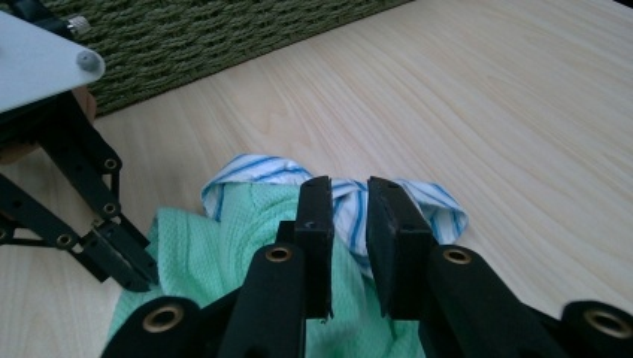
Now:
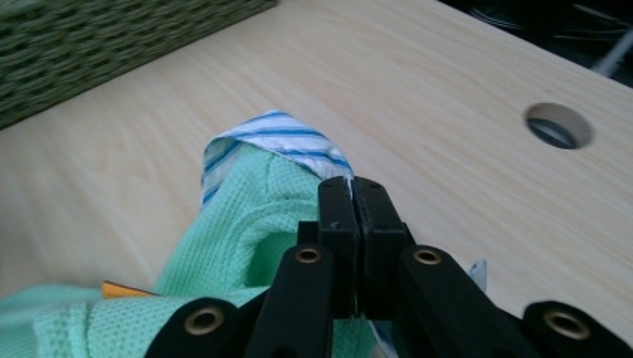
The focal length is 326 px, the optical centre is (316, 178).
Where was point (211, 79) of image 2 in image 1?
[367, 61]
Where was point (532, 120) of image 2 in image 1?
out of view
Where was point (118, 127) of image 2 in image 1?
[280, 96]
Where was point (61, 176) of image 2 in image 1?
[232, 133]
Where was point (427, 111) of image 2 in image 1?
[610, 118]
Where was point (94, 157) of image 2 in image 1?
[260, 120]
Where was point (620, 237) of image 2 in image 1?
out of view
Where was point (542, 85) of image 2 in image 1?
out of view
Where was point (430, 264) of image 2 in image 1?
on the gripper
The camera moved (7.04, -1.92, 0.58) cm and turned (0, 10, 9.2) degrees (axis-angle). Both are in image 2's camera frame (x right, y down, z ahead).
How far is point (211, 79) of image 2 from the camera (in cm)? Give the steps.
Match in image 1: (367, 61)
Lens distortion: small
Without the rotation = (367, 61) rotated by (0, -10, -9.2) degrees = (291, 60)
Shift in x = 291 - 211 = 80 px
Pixels from centre = 291 - 316 = -25 px
Depth = (focal length × move right - pixels from centre × move ahead) / shift = (326 × 7.04 - (-25) × 0.58) / 80 = (2295.04 - (-14.5)) / 80 = 2309.54 / 80 = 28.9 cm
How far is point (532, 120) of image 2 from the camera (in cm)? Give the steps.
Match in image 1: out of view, so can't triangulate
Depth ≈ 26.5 cm
